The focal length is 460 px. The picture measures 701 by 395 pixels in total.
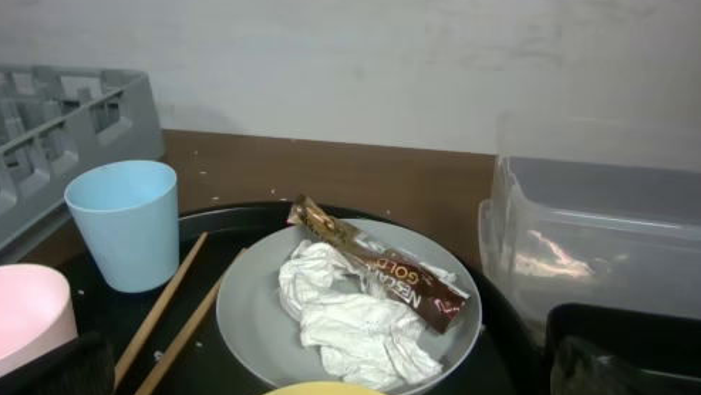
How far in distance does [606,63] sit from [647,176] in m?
0.167

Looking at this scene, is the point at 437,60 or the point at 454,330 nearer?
the point at 454,330

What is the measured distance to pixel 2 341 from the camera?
243 mm

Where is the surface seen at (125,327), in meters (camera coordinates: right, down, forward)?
(-0.161, 0.093, 0.324)

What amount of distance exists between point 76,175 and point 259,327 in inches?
9.65

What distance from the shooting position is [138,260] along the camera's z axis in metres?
0.330

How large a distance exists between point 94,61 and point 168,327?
1.545 ft

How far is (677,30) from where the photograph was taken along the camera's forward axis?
520 mm

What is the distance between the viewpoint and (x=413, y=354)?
309mm

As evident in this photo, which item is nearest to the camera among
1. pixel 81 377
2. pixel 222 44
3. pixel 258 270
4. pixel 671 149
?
pixel 81 377

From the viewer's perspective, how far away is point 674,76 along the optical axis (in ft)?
1.783

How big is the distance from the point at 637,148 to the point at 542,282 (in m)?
0.217

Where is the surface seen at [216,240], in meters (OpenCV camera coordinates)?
(-0.122, 0.039, 0.416)

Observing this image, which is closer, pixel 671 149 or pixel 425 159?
pixel 671 149

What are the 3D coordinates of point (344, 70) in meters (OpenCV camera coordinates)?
(-0.008, -0.162, 0.586)

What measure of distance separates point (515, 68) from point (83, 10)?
1.850 ft

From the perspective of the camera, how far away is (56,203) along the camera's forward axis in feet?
1.311

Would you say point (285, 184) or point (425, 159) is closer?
point (285, 184)

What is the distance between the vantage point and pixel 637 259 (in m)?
0.286

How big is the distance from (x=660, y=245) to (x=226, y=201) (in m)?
0.378

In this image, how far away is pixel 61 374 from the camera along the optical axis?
0.249 feet

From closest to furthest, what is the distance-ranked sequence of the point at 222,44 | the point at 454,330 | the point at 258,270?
1. the point at 454,330
2. the point at 258,270
3. the point at 222,44

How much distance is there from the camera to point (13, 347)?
9.72 inches
